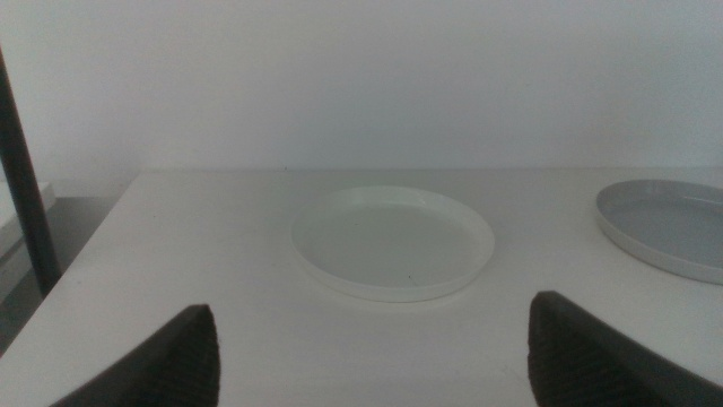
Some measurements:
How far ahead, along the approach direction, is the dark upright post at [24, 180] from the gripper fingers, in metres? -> 0.278 metres
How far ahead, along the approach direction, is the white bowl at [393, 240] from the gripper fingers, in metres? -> 0.339 metres
